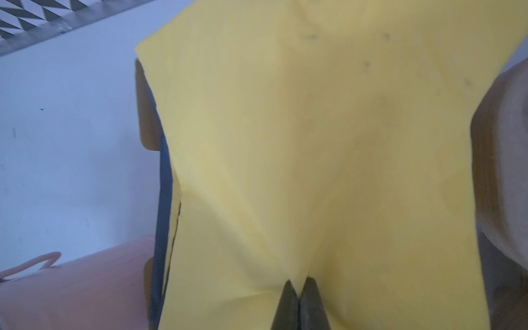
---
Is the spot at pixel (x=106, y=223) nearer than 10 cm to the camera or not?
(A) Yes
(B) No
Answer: B
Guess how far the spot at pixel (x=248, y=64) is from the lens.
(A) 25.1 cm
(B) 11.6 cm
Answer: B
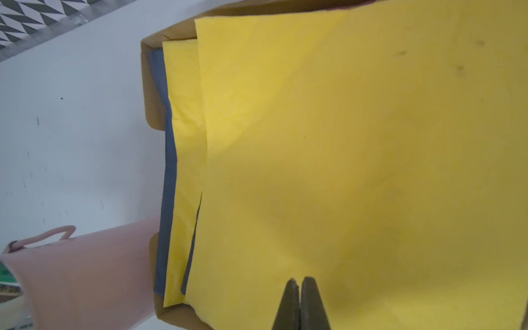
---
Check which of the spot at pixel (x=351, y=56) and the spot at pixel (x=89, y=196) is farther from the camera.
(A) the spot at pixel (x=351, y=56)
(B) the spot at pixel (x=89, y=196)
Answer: B
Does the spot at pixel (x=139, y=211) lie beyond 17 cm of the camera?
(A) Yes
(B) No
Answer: A
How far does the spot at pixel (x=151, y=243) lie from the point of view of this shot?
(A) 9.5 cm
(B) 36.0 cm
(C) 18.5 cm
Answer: C
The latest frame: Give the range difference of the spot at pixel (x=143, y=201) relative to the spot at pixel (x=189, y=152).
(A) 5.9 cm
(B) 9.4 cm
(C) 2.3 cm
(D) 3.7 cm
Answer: B
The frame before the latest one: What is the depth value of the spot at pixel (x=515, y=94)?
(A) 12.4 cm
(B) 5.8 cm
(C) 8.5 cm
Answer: C
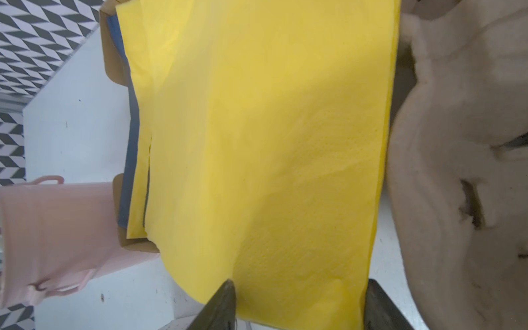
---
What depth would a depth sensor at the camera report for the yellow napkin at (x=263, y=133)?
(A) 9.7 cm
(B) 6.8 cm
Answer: A
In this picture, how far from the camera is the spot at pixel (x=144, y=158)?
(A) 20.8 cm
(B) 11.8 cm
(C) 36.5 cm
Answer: A
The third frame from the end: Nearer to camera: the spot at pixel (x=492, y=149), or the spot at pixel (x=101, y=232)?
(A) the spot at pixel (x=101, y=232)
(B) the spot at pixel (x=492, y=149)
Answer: B
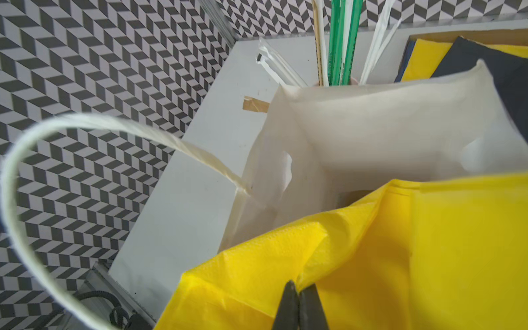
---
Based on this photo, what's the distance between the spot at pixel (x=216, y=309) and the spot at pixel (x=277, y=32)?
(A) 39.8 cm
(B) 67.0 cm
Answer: B
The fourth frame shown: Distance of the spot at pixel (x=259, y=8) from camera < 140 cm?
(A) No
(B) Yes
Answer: B
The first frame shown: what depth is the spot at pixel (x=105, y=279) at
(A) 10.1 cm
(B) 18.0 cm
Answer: B
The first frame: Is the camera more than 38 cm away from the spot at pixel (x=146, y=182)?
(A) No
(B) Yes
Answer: A
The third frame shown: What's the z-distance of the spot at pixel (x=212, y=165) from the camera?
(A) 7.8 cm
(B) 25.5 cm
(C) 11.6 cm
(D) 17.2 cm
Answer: C
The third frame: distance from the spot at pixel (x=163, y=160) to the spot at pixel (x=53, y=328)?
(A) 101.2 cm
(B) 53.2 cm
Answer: B
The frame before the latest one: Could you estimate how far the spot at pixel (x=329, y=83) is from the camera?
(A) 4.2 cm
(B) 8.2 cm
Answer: B
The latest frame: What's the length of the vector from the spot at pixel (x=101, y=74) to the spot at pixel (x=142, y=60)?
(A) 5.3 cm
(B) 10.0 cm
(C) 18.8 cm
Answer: B
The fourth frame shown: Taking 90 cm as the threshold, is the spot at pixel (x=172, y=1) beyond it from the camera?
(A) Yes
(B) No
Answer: B
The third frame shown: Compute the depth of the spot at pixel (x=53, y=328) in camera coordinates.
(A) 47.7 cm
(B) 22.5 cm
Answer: A
